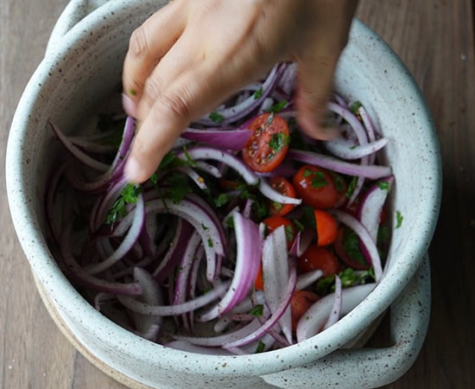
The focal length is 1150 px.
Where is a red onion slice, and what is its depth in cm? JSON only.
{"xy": [241, 268], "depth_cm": 56.9}
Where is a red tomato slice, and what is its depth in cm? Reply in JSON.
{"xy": [267, 143], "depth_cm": 58.7}
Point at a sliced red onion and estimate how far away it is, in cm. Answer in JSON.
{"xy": [276, 276], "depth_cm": 57.1}
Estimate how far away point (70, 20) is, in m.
0.587
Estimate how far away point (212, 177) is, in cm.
60.1
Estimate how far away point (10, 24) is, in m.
0.667
